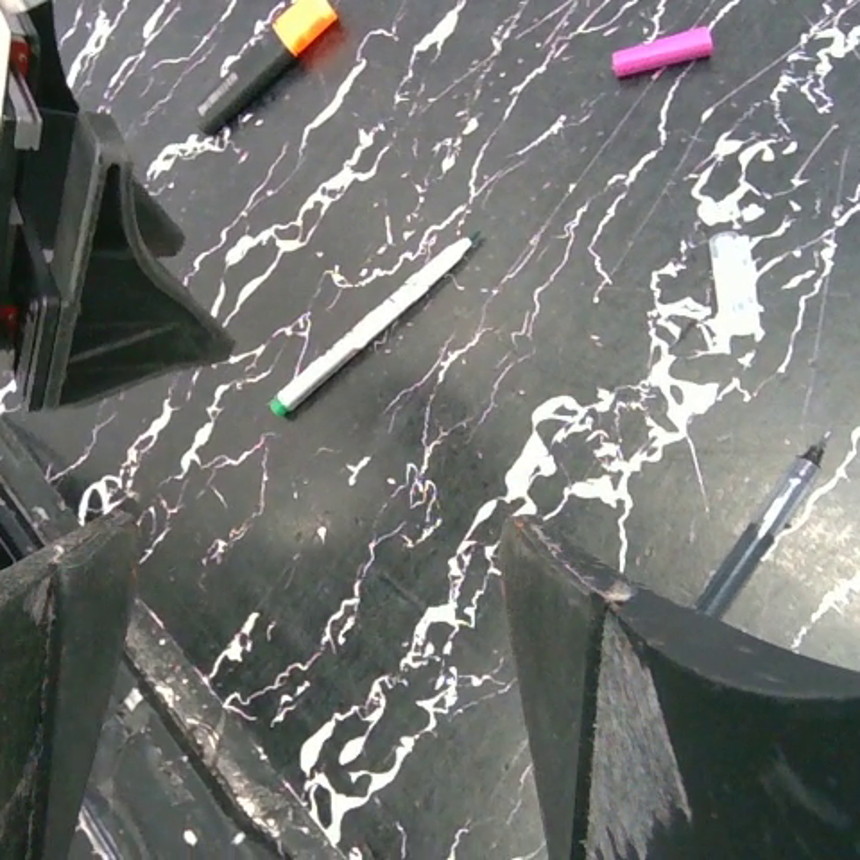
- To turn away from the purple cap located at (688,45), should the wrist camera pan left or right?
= left
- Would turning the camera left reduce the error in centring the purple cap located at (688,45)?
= no
